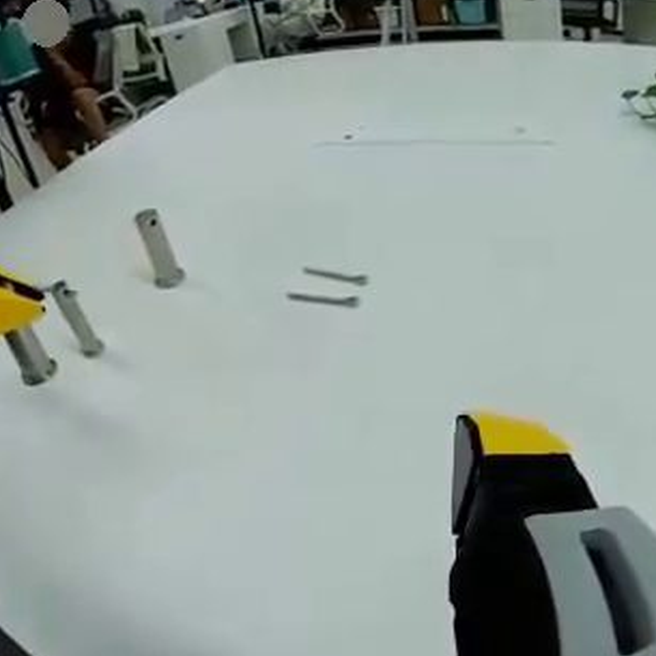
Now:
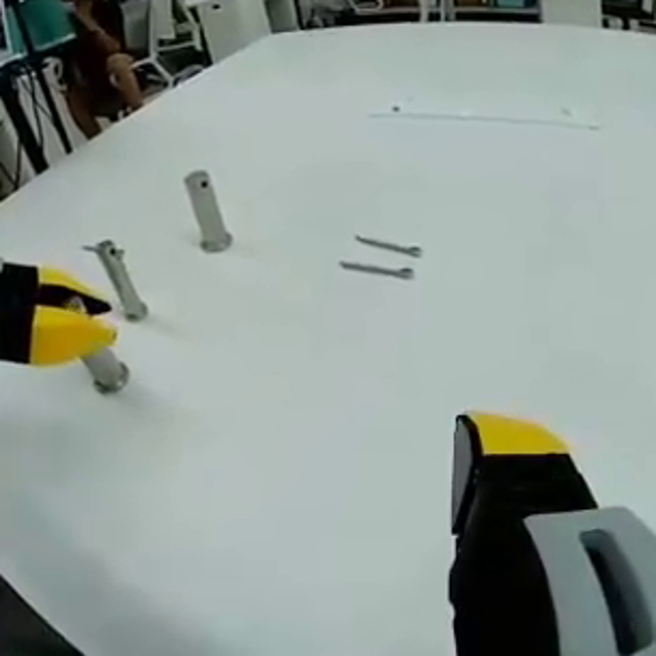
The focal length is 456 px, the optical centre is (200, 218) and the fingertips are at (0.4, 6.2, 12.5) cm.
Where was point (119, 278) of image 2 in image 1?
[72, 315]
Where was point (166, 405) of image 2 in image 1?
[129, 435]
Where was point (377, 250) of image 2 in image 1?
[324, 280]
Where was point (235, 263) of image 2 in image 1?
[187, 298]
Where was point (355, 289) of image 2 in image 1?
[304, 319]
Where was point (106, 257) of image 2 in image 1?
[59, 296]
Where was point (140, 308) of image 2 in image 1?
[97, 345]
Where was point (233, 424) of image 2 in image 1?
[187, 453]
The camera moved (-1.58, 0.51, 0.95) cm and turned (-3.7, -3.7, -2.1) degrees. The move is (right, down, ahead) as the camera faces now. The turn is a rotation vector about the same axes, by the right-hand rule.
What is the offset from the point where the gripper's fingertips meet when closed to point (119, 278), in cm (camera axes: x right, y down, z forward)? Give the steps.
In image 1: (72, 315)
Lens distortion: too large to triangulate
Estimated depth: about 30.7 cm
Right of the camera = (x - centre x) * depth / focal length = (119 - 200) * 30.7 / 456 = -5.5 cm
Down from the camera = (y - centre y) * depth / focal length = (278 - 218) * 30.7 / 456 = 4.0 cm
Offset = (right, down, depth) - fingertips = (-5.5, 4.0, 30.7) - (0.4, 6.2, 12.5) = (-5.9, -2.2, 18.2) cm
If I closed now, would that point be between the fingertips? no
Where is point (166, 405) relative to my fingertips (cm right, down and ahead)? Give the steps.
In image 1: (129, 435)
Lens distortion: too large to triangulate
Estimated depth: about 24.9 cm
Right of the camera: about -2.0 cm
Down from the camera: about 10.9 cm
Offset = (right, down, depth) - fingertips = (-2.0, 10.9, 24.9) - (0.4, 6.2, 12.5) = (-2.4, 4.7, 12.4) cm
If I closed now, would that point be between the fingertips? no
